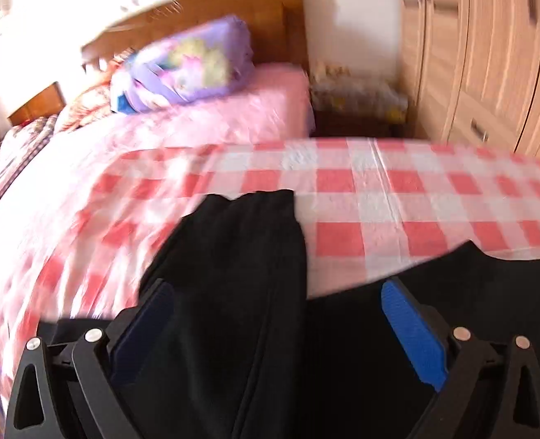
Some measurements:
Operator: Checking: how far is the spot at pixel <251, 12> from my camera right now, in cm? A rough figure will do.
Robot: 111 cm.
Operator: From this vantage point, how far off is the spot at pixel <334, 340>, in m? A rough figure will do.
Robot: 0.20 m.
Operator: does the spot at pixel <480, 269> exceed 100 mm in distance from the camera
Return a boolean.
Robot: True
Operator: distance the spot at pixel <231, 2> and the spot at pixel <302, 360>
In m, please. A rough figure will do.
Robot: 1.67 m.
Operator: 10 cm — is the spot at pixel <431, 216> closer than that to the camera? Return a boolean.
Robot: False
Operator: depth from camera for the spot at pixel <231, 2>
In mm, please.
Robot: 1076 mm.
